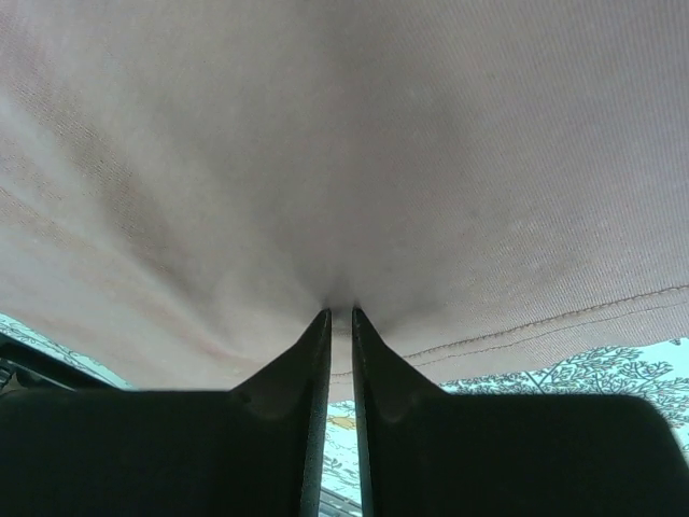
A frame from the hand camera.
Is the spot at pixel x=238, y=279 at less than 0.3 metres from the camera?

Yes.

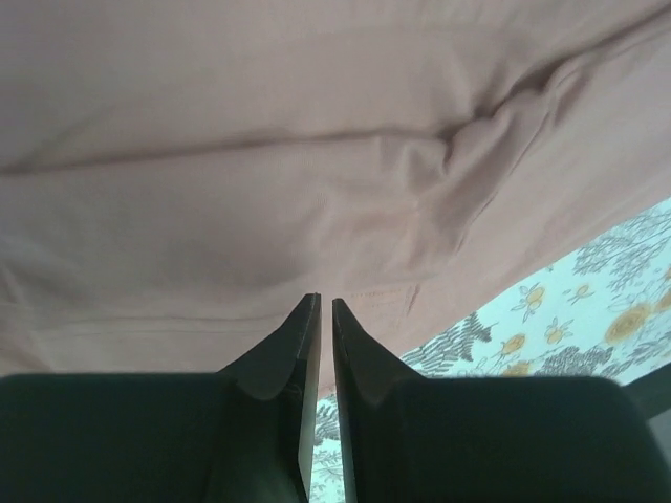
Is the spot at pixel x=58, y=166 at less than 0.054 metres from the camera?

No.

